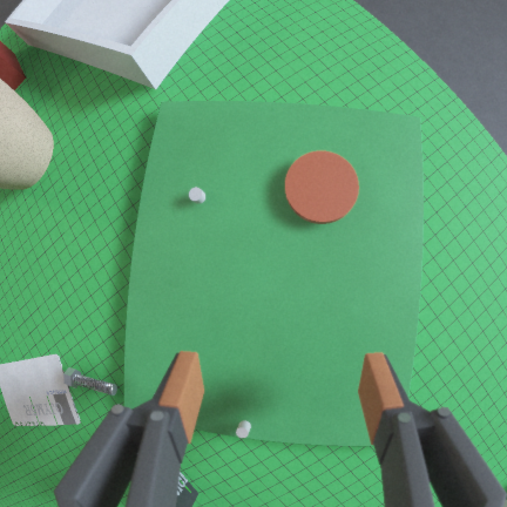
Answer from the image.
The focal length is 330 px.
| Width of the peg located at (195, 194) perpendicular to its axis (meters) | 0.008 |
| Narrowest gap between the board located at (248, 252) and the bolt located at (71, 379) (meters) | 0.009 |
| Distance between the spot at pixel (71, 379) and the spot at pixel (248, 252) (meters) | 0.149 |
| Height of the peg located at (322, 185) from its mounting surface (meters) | 0.007 |
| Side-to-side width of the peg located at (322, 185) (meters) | 0.040 |
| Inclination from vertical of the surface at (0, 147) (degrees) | 4 |
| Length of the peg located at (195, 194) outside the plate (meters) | 0.007 |
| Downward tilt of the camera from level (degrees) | 81 |
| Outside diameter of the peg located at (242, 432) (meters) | 0.007 |
